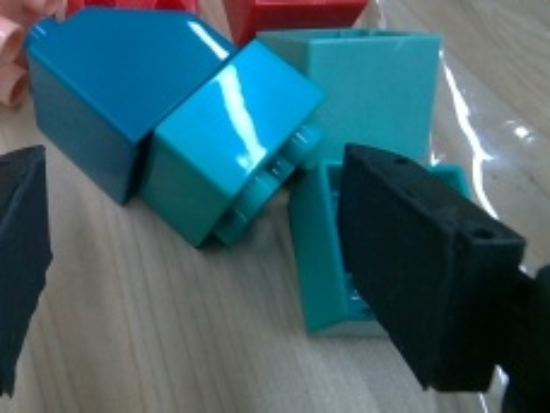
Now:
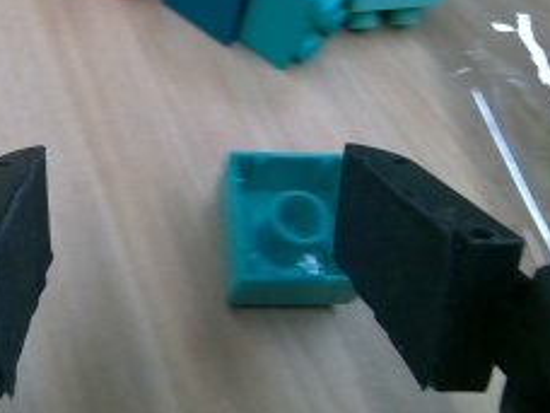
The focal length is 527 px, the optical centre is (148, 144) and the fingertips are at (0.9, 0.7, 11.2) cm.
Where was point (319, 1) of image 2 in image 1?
[245, 191]
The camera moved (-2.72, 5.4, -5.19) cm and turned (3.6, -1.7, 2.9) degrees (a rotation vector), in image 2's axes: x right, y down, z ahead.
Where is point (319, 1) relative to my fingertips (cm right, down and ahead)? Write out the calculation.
Same point in image 1: (245, 191)
Lens distortion: small
Corrected for the turn = (245, 191) rotated by (-3.6, 1.7, -2.9) degrees = (265, 220)
Parallax in y = 220 - 1 = 219 px
Pixels from centre = 220 - 144 = 76 px
Depth = (focal length * move down - pixels from centre * move ahead) / parallax = (527 * 5.4 - 76 * (-5.19)) / 219 = (2845.8 - (-394.44)) / 219 = 3240.24 / 219 = 14.8 cm
Right of the camera = (x - centre x) * depth / focal length = (319 - 148) * 14.8 / 527 = 4.8 cm
Down from the camera = (y - centre y) * depth / focal length = (1 - 144) * 14.8 / 527 = -4.0 cm
From the fingertips = (right, down, depth) - fingertips = (4.8, -4.0, 14.8) - (0.9, 0.7, 11.2) = (3.9, -4.7, 3.6) cm
Would closing now pinch that exact spot? no
